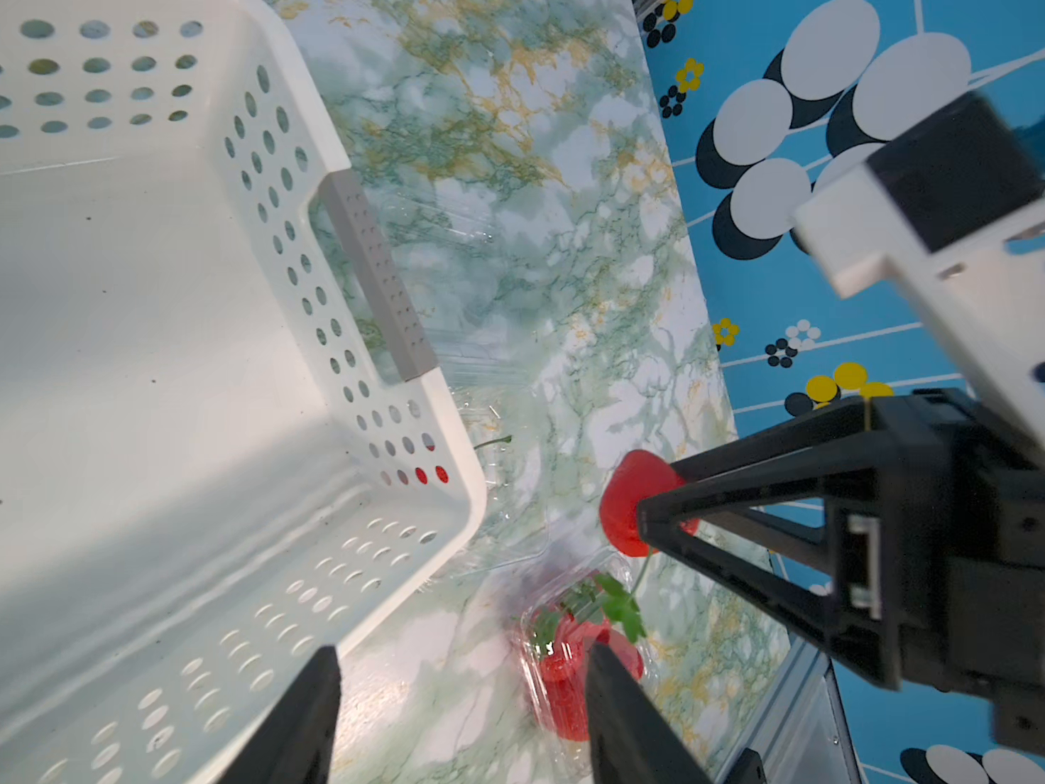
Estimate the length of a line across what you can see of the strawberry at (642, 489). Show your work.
Physical span ≈ 4.0 cm
Edges: (614, 546), (659, 458)
Span in the image = √((659 − 614)² + (546 − 458)²) = 99 px
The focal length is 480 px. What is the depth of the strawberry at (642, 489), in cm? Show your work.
Depth = focal length × physical span ÷ span in the image = 480 × 4.0 ÷ 99 = 19.4 cm
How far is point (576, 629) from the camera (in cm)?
29.1
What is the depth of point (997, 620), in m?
0.110
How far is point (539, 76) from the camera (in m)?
0.403
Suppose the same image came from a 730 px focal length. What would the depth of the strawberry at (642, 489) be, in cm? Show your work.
Depth = focal length × physical span ÷ span in the image = 730 × 4.0 ÷ 99 = 29.5 cm
